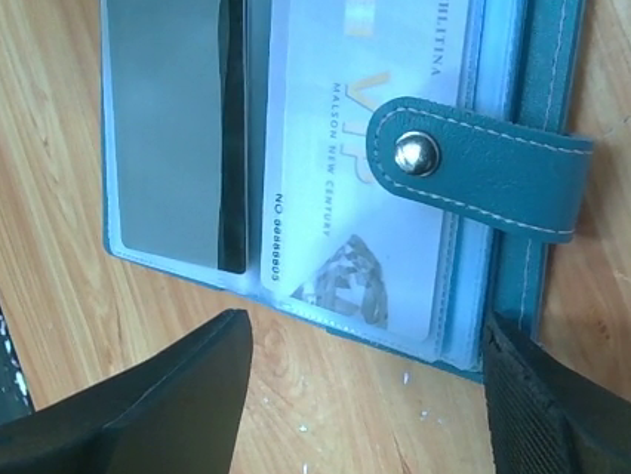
the white-grey VIP card at [363, 51] distance from fingertips:
6.4 centimeters
forward distance from fingertips along the gripper's pointing direction to the dark grey card at [166, 113]:
6.7 centimeters
axial distance tip to the snap strap at [474, 163]:
1.2 centimeters
gripper lateral delta to the snap strap at [474, 163]:
Right by 2.4 centimeters
the dark grey card at [166, 113] offset from gripper (L/R):
Left by 5.8 centimeters
